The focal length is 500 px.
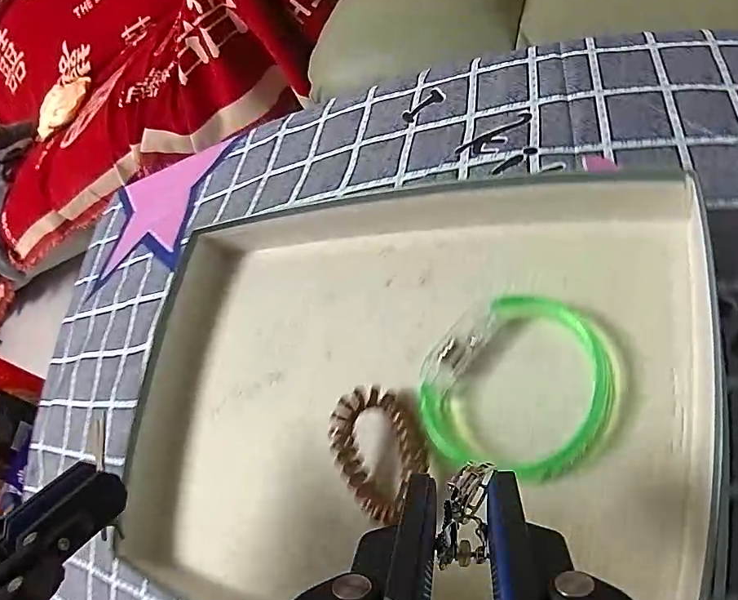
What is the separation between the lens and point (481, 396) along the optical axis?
0.20m

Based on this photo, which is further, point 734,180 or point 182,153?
point 182,153

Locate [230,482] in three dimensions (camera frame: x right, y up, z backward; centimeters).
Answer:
(-7.9, -9.6, -25.5)

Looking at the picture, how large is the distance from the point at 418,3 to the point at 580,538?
0.56 m

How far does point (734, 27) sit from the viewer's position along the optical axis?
34.1cm

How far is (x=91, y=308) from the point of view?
17.02 inches

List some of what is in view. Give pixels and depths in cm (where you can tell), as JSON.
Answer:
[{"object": "brown coil bracelet", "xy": [372, 451]}, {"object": "green bangle", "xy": [526, 384]}, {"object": "tray", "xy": [276, 329], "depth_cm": 28.3}]

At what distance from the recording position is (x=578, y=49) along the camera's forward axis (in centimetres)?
27.2

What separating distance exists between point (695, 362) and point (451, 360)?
0.340 feet

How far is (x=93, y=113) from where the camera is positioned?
42.04 inches

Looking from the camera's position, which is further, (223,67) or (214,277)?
(223,67)

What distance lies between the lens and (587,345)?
0.620ft

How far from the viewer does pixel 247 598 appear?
22.0 cm

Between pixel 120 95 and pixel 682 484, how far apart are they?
1180mm

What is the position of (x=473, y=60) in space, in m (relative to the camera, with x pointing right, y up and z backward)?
(0.064, 0.166, -0.312)

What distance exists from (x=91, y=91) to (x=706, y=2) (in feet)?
5.31

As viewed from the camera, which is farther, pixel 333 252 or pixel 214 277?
pixel 214 277

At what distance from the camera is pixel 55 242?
133.9cm
